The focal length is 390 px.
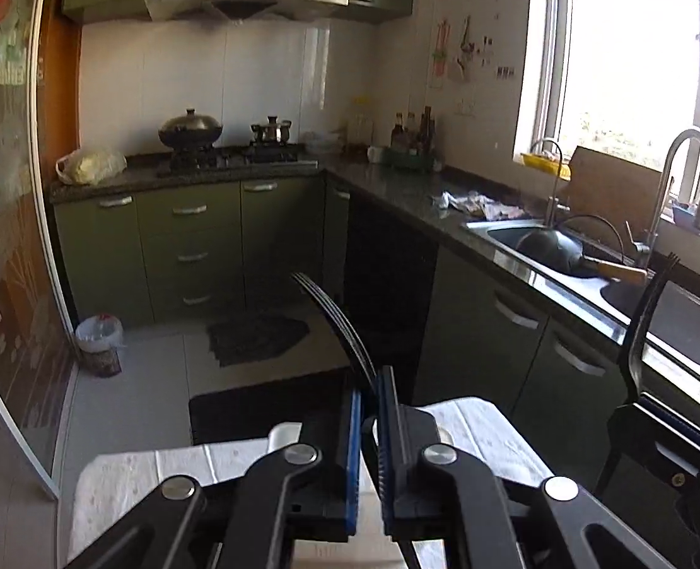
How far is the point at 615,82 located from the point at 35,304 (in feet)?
7.660

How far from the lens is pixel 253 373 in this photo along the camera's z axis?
1.648 m

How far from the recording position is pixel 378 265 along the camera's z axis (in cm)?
141.2

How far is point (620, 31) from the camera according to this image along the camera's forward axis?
37.28 inches

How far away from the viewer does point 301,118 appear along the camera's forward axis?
2.128 meters

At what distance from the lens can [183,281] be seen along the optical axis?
172.6 cm

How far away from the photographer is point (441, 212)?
3.848 ft

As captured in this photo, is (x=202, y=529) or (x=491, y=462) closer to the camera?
(x=202, y=529)

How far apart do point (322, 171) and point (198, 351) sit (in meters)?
1.033

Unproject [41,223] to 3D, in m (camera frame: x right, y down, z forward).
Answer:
(-1.279, -0.249, 1.214)

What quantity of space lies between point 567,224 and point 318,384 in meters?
1.161

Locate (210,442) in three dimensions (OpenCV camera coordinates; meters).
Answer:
(-0.512, 0.574, 1.272)

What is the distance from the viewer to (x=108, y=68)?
1.541 meters

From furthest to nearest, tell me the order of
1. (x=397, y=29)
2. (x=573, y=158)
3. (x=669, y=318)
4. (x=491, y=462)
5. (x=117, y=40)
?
(x=397, y=29) > (x=117, y=40) > (x=573, y=158) > (x=669, y=318) > (x=491, y=462)

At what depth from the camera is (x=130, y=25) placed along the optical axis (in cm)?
147.9

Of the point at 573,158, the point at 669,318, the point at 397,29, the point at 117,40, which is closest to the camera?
the point at 669,318

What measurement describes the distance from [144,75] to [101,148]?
538 millimetres

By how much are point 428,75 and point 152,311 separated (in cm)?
182.2

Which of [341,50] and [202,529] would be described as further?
[341,50]

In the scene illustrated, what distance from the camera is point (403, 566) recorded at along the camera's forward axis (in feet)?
1.043

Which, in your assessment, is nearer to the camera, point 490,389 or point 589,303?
point 589,303

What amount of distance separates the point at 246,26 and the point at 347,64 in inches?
25.73

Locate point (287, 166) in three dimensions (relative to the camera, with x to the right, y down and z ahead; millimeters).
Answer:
(-283, -533, 1687)
